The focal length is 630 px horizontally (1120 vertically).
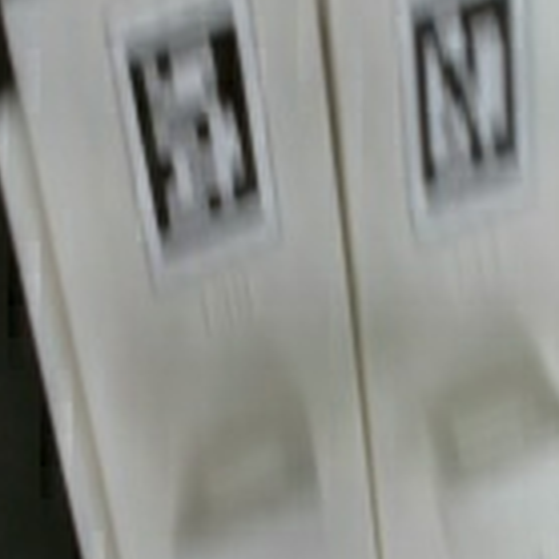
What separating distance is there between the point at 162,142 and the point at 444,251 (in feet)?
0.184

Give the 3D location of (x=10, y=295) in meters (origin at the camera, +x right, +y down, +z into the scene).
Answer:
(-0.073, 0.003, 0.182)

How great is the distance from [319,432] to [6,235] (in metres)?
0.097

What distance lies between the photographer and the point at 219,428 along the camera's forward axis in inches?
5.11

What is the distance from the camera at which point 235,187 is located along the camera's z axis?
121 mm

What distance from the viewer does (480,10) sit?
119mm

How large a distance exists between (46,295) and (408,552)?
0.080 m

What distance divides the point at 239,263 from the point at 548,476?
0.209ft

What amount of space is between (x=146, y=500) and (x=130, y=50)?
1.99 inches

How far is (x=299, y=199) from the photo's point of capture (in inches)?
4.82

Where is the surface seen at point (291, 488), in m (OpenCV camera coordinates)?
(0.002, 0.022, 0.116)

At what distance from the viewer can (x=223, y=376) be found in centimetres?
12.8

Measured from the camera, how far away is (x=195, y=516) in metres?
0.119

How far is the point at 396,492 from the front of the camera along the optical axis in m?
0.136

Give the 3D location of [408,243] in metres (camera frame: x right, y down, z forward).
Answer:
(0.026, -0.004, 0.126)

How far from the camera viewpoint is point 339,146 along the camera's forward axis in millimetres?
122

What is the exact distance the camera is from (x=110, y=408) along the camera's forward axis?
0.128m

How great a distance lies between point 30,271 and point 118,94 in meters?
0.025
